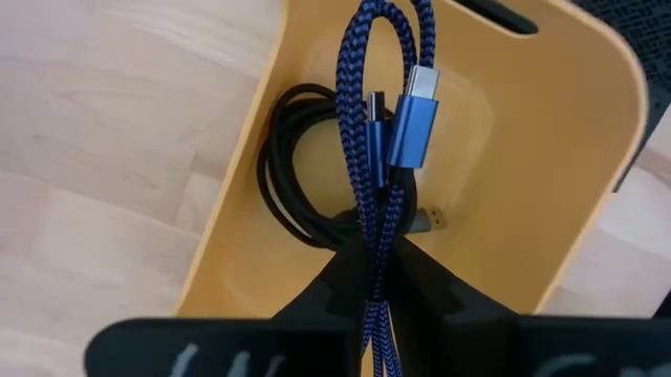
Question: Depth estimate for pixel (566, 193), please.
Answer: 133 millimeters

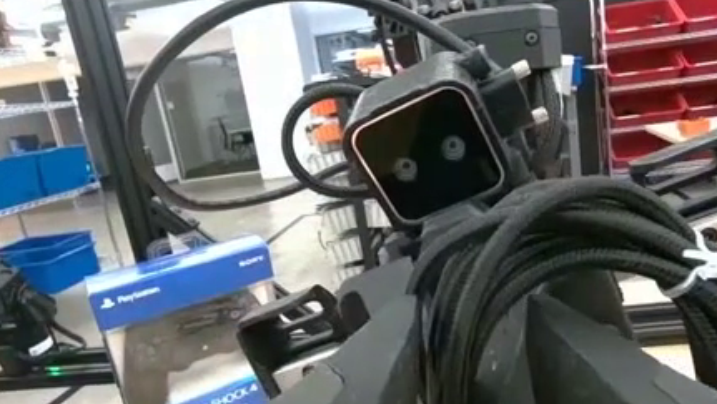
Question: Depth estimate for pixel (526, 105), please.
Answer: 183 millimeters

